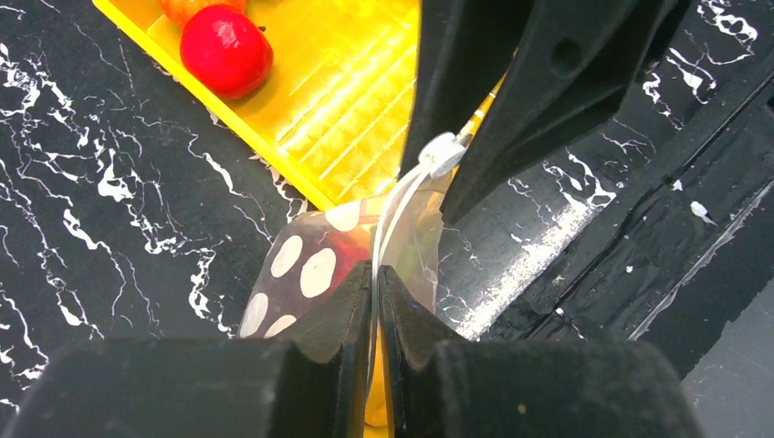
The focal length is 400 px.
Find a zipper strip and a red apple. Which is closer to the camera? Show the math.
Zipper strip: pixel (380, 226), depth ~ 13.7 cm
Red apple: pixel (225, 50), depth ~ 33.7 cm
Compare the depths: 13.7 < 33.7
Closer to the camera: zipper strip
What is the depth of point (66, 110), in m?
0.41
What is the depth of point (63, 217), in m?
0.39
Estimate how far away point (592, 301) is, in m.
0.36
